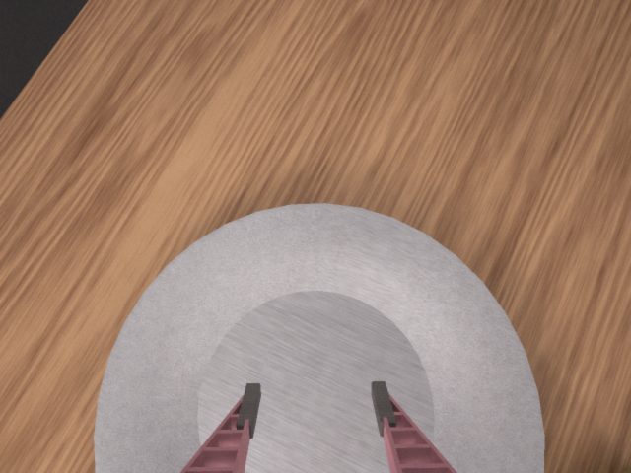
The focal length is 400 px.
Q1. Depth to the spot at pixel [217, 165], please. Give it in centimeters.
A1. 28.9 cm, roughly.

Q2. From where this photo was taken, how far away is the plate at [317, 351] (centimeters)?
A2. It's roughly 24.9 cm from the lens.

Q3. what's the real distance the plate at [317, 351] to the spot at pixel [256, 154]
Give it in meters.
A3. Straight line: 0.144 m.

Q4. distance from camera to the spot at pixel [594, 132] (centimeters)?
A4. Estimated at 27.5 cm.

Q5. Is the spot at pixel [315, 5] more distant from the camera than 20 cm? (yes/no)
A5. yes

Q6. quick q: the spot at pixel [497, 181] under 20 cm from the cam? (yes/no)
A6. no

